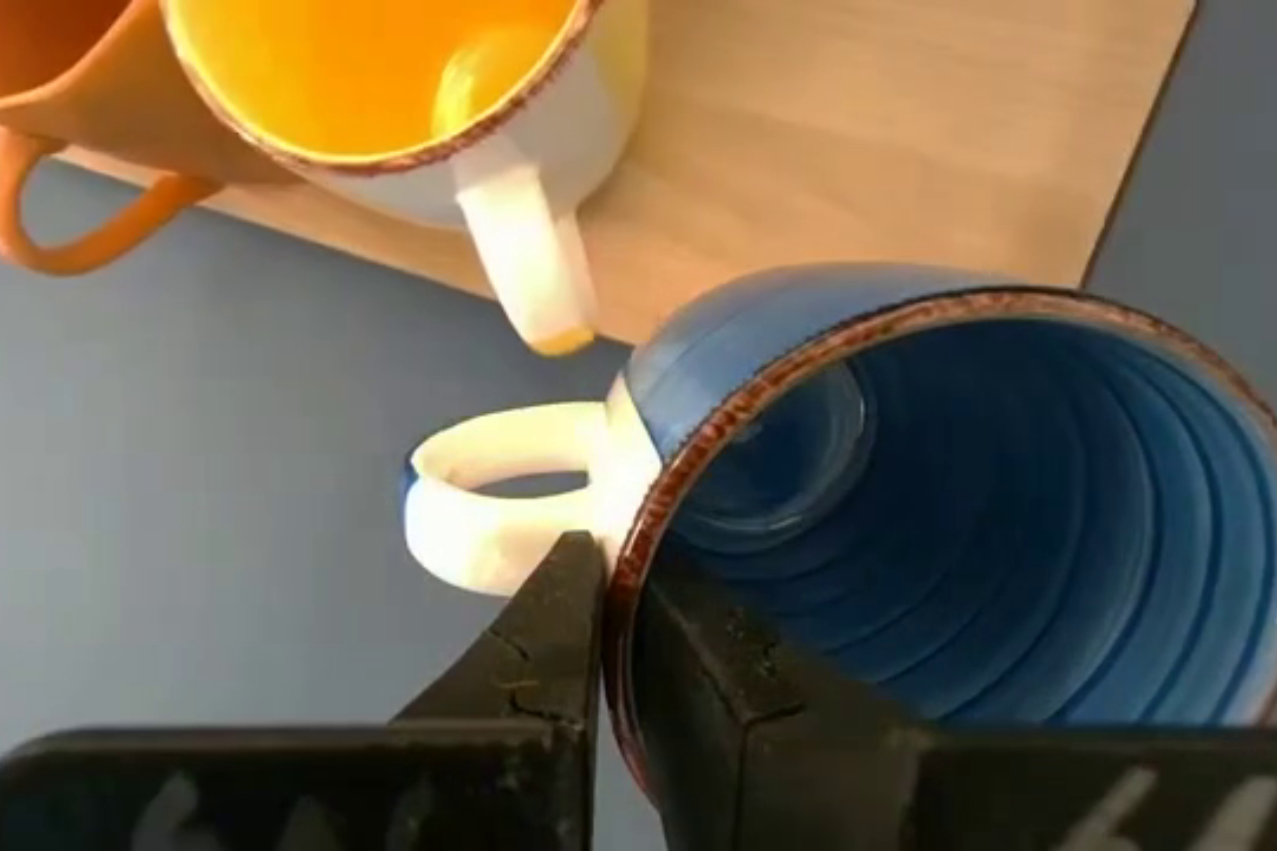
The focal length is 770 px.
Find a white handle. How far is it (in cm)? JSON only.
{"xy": [528, 244], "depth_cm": 14.9}
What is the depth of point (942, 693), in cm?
13.0
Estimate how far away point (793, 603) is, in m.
0.149
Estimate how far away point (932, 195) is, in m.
0.202
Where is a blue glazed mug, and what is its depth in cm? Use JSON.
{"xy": [958, 462], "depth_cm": 14.2}
